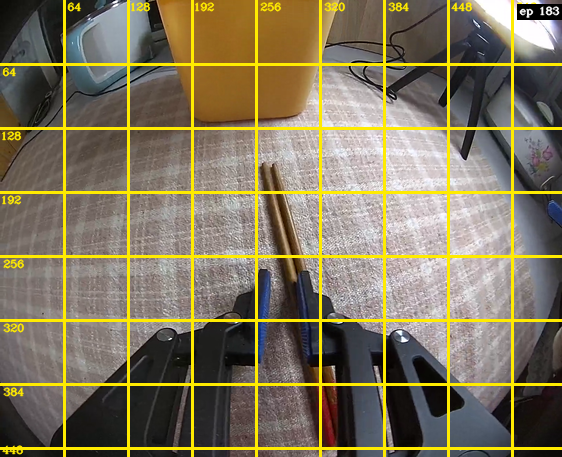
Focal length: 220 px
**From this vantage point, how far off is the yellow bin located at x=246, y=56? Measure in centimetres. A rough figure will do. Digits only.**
12

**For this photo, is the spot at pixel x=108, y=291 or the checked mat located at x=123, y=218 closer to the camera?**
spot at pixel x=108, y=291

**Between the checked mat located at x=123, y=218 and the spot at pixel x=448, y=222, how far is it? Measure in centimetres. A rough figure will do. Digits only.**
29

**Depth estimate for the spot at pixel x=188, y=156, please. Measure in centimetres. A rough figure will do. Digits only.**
17

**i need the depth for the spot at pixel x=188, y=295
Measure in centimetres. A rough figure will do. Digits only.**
12

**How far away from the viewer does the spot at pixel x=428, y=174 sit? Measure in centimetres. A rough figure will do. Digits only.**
19

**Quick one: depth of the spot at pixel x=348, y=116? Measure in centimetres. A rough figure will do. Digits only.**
21

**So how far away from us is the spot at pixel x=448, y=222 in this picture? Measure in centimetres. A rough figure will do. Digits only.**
17

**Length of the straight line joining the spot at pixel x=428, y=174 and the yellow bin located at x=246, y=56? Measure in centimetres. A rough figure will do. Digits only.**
21

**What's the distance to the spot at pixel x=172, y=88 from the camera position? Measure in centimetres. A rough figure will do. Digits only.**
21

